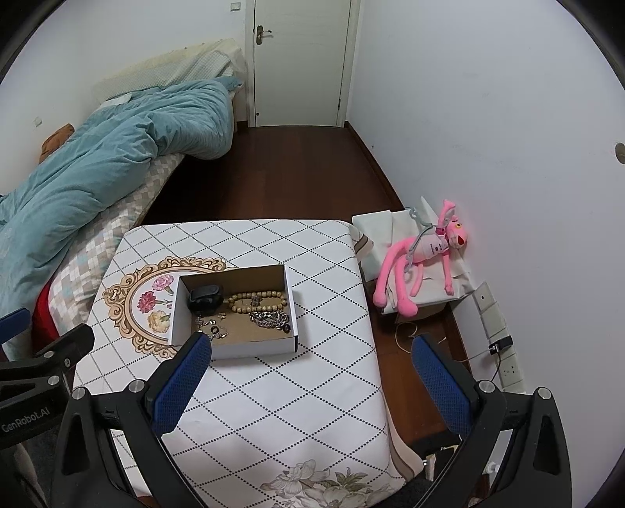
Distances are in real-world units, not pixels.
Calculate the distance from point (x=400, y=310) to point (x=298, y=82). 207.3 cm.
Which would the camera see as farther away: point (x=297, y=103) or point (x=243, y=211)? Point (x=297, y=103).
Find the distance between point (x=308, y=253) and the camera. 48.1 cm.
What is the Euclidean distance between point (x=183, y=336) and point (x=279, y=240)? 27.2 cm.
